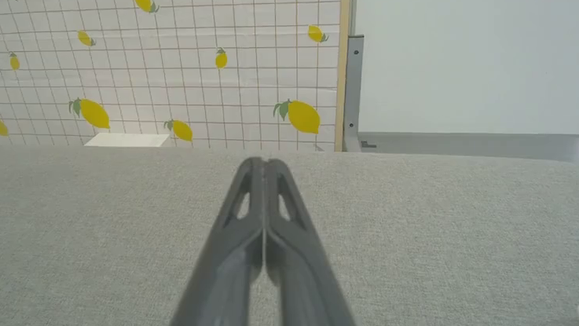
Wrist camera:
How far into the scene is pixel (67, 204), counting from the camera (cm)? Depth: 38.8 centimeters.
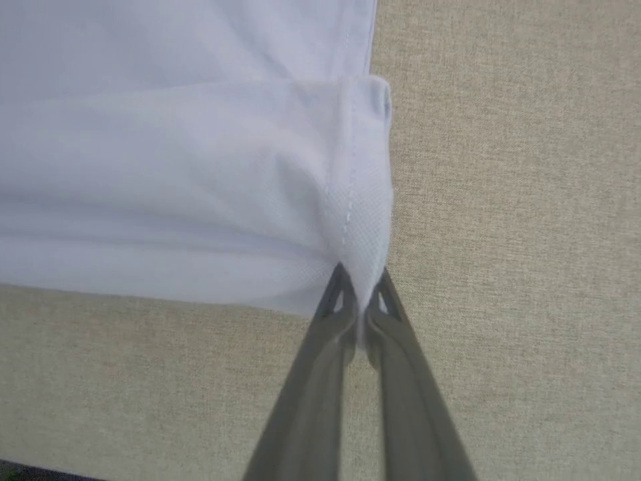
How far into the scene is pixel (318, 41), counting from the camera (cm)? Depth: 17.1 centimeters.
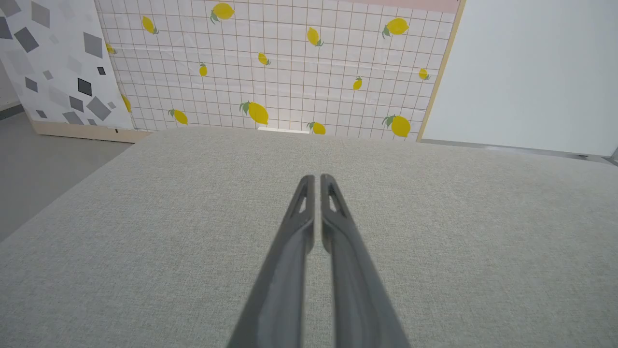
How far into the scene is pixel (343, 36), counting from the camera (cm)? Depth: 81.6 centimeters.
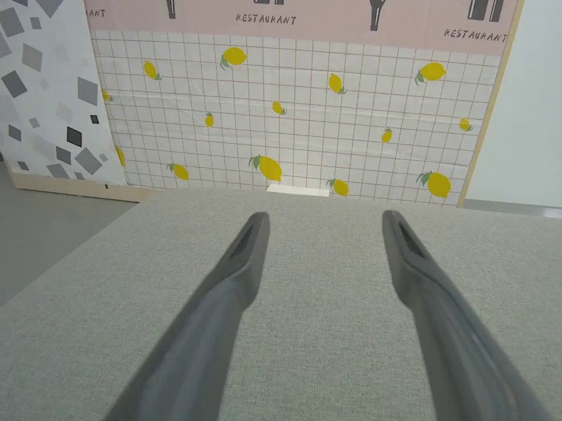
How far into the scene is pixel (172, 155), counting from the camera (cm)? Depth: 109.4 centimeters.
